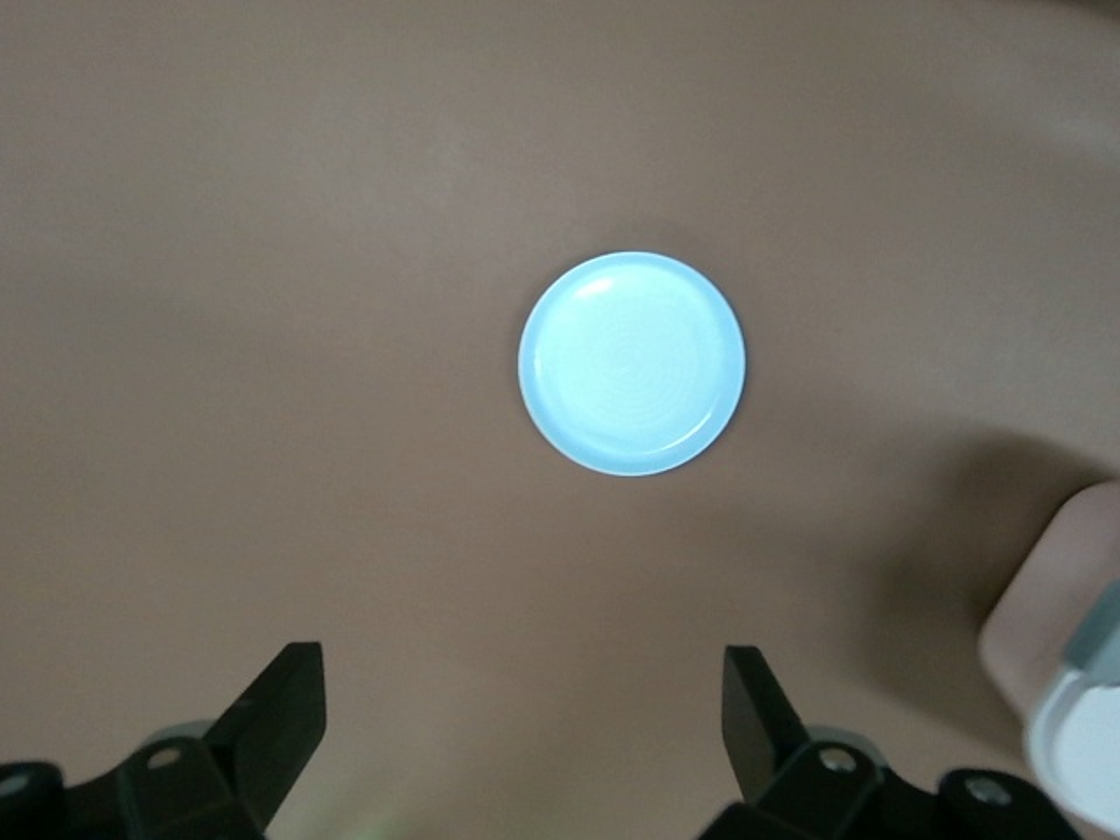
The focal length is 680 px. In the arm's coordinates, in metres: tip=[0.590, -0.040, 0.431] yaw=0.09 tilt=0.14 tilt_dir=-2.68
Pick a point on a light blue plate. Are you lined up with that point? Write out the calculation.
Light blue plate: at (632, 363)
Where the gripper would land: (617, 431)
Offset right in the image: about 0.013 m
Offset up in the image: about 0.059 m
Image right, in the arm's axes = (cos(yaw), sin(yaw)) = (cos(0.09), sin(0.09)) = (0.996, 0.090)
Image up, in the arm's axes = (-sin(yaw), cos(yaw)) = (-0.090, 0.996)
Move = offset right * image right + offset up * image up = 0.013 * (0.996, 0.090) + 0.059 * (-0.090, 0.996) = (0.008, 0.060) m
Target = tip + move = (0.590, -0.040) + (0.008, 0.060) = (0.598, 0.020) m
Length of the move = sqrt(0.008^2 + 0.060^2) = 0.061 m
Lined up (within 0.02 m)? 0.061 >= 0.02, so no
